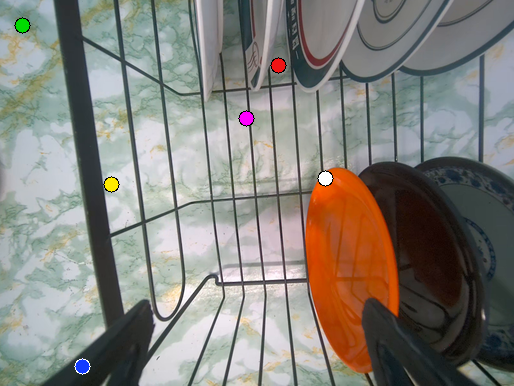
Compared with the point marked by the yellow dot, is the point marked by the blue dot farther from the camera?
No
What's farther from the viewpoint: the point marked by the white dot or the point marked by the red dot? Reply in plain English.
The point marked by the red dot.
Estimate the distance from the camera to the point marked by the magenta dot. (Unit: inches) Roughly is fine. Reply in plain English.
10 in or so.
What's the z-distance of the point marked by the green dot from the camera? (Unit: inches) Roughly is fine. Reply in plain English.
It's about 11 in away.
